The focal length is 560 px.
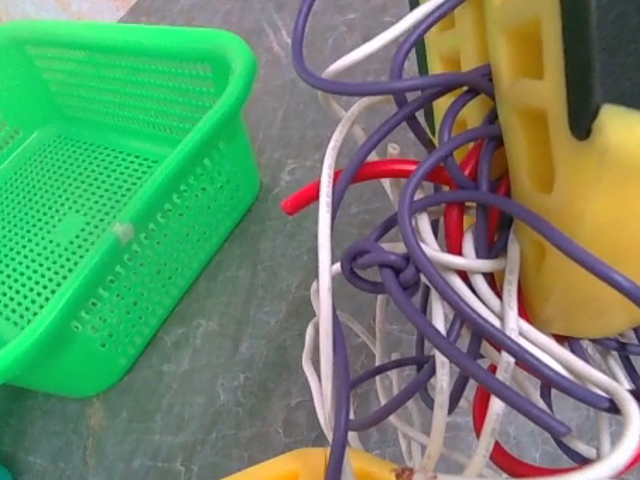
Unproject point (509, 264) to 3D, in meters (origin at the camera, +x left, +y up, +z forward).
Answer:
(-0.029, -0.004, 0.085)

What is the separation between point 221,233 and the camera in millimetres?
365

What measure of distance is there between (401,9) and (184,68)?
0.208 m

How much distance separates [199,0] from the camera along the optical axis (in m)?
0.633

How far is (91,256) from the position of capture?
0.262m

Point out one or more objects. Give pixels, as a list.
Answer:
- single purple wire (339, 411)

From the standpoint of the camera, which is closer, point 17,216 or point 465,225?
point 465,225

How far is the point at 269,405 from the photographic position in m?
0.294

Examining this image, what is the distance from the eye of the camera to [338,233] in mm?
352

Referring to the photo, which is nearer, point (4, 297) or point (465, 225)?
point (465, 225)

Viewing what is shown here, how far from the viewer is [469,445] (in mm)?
247

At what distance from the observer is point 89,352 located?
0.970 ft

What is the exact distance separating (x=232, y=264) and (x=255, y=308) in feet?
0.138

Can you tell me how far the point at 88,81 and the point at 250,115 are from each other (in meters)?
0.142

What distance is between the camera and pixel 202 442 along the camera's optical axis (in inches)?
11.55

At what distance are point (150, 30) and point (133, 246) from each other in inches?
7.06

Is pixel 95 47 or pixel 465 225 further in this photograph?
pixel 95 47

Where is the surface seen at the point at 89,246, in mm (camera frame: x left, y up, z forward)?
(174, -5, 419)
